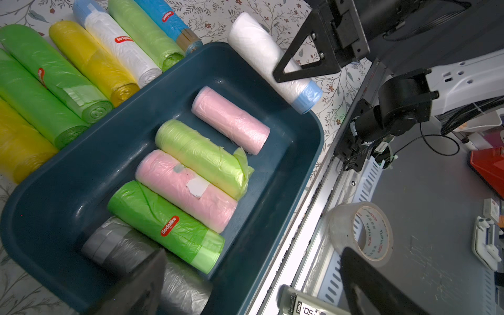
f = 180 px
Input: Is the gripper pointing at the pink roll at pixel (x=216, y=110) tightly enough, meaning within 50 mm? Reply YES or NO.
Output: NO
Input: Estimate how far the bright green roll at pixel (x=135, y=204) sits to the left or right of the gripper tips. No need to be exact. Tell me briefly.
Output: Around 137 mm to the left.
Input: How far past the fingertips, in the pointing direction, is the pink roll at pixel (x=216, y=110)? No need to be exact. Tell me briefly.
Output: The pink roll at pixel (x=216, y=110) is 223 mm ahead.
